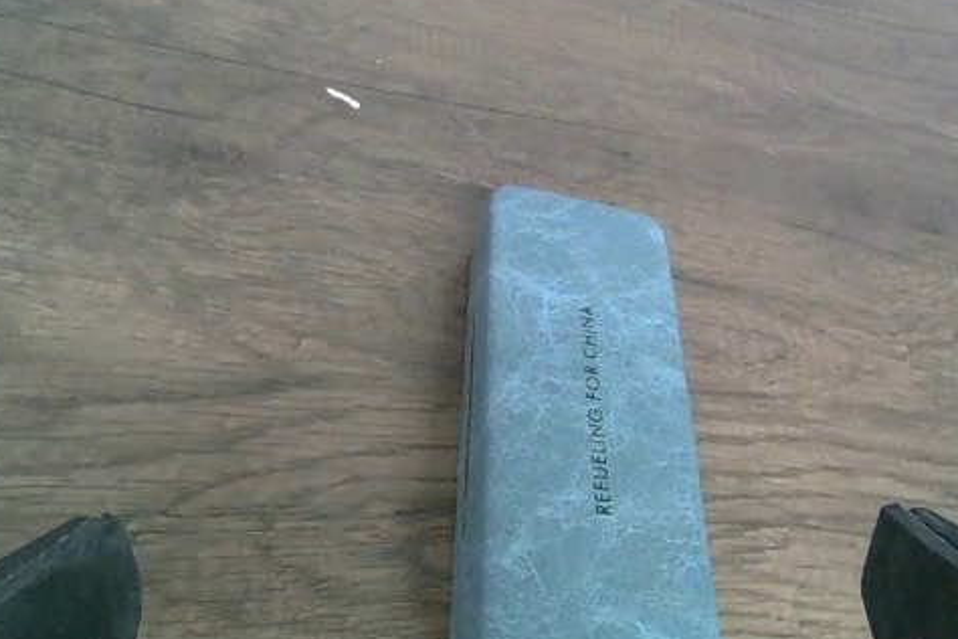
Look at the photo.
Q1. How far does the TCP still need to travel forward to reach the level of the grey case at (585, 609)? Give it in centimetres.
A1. 7.2 cm

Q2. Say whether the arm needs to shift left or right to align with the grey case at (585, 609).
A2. right

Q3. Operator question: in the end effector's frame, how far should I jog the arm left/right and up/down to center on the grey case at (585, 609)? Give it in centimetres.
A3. right 2.1 cm, then down 8.8 cm

